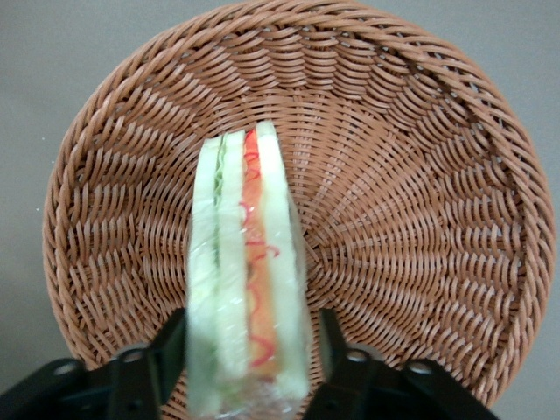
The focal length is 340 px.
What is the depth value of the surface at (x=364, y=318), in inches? Depth: 9.5 inches.
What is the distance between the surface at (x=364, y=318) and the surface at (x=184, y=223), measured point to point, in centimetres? The distance is about 14.4 centimetres.
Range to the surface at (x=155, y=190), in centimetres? Somewhere near 23.5 centimetres.
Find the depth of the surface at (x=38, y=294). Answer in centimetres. Maybe 26.6 centimetres.
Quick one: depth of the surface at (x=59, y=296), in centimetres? It's roughly 20.7 centimetres from the lens.
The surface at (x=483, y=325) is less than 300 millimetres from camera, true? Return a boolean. True
